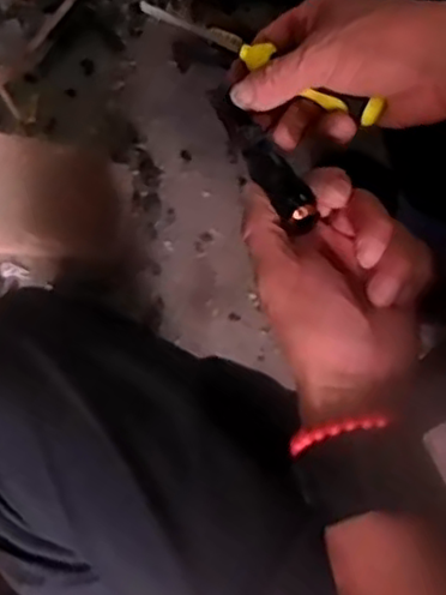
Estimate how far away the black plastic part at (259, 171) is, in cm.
41.2
